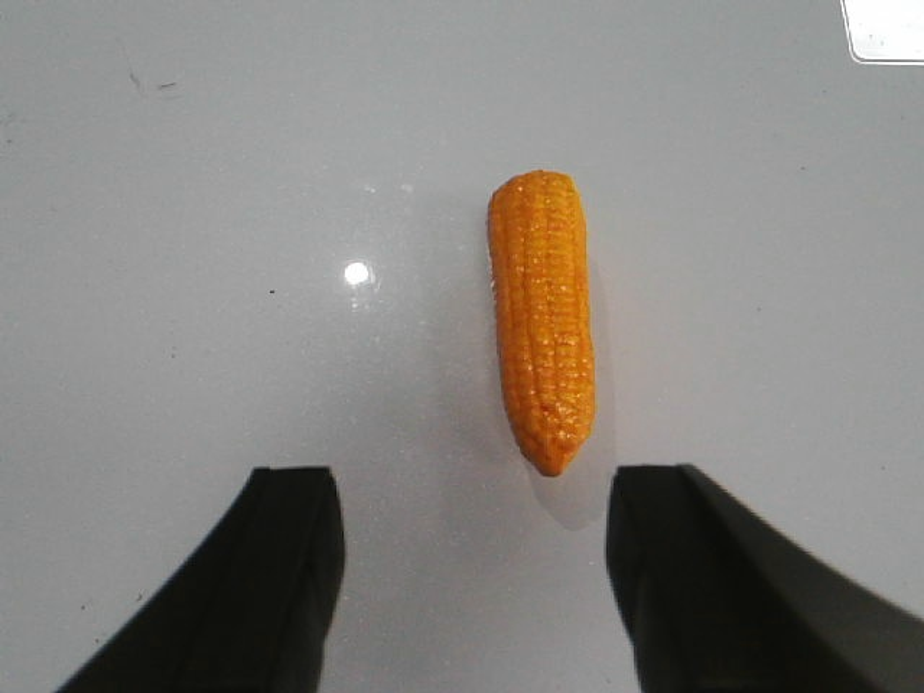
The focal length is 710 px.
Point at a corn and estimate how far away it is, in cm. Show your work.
Position in the image: (537, 231)
Edge pixels: (533, 172), (551, 475)
Apparent span = sqrt((551 - 533)**2 + (475 - 172)**2) = 304 px
Real span ~ 13.2 cm
Depth = focal length * real span / apparent span = 710 * 13.2 / 304 = 30.8 cm
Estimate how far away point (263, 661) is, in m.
0.072
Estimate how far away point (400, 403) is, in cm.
32.2
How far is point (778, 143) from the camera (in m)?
0.368
